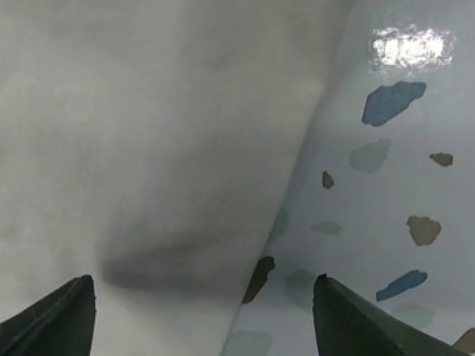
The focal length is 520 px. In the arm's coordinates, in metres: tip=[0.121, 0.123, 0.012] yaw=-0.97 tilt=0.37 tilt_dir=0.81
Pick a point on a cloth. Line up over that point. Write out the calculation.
Cloth: pixel (33, 94)
Going straight down, the gripper lands at: (205, 272)
Gap right in the picture ≈ -0.043 m
Gap up in the picture ≈ 0.054 m
Picture right, in the arm's axes = (cos(yaw), sin(yaw)) = (cos(-0.97), sin(-0.97)) = (0.565, -0.825)
Picture up, in the arm's axes = (-sin(yaw), cos(yaw)) = (0.825, 0.565)
Move = gap right × picture right + gap up × picture up = -0.043 × (0.565, -0.825) + 0.054 × (0.825, 0.565) = (0.020, 0.066) m
New position = tip + move = (0.121, 0.123) + (0.020, 0.066) = (0.141, 0.189) m
Length of the move = √(0.020² + 0.066²) = 0.069 m
Lined up to begin with (within 0.02 m)? 0.069 ≥ 0.02, so no
